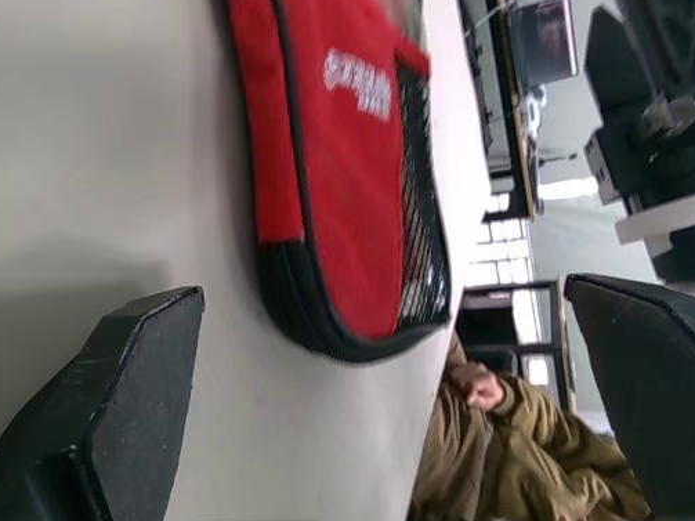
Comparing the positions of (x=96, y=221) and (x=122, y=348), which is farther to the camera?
(x=96, y=221)

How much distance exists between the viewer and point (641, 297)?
0.08m

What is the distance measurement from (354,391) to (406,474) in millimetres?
78

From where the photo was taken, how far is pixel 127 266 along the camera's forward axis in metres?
0.10

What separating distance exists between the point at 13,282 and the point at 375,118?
125 millimetres

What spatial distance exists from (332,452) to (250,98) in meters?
0.12

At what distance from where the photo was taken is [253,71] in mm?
130

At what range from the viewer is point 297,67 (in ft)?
0.44

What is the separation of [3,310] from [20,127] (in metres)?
0.03

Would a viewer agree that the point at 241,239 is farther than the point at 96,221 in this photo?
Yes

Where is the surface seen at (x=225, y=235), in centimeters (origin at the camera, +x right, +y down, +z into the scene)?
(-3.0, -0.6, 13.3)

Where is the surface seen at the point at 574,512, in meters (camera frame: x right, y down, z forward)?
(0.381, 0.424, 0.931)

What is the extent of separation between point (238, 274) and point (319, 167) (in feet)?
0.11

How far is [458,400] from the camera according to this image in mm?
915

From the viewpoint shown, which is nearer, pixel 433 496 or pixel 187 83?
pixel 187 83

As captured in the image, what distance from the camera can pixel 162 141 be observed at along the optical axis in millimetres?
116

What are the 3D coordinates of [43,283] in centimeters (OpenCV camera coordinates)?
(-5.0, 0.4, 8.9)

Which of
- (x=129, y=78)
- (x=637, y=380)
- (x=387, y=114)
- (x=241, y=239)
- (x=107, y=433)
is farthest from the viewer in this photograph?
(x=387, y=114)

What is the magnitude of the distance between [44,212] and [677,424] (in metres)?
0.10

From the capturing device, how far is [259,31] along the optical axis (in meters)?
0.13

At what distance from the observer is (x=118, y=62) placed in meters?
0.11

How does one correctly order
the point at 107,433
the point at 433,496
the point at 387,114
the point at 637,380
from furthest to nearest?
the point at 433,496 > the point at 387,114 > the point at 637,380 > the point at 107,433

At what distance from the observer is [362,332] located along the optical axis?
0.15m
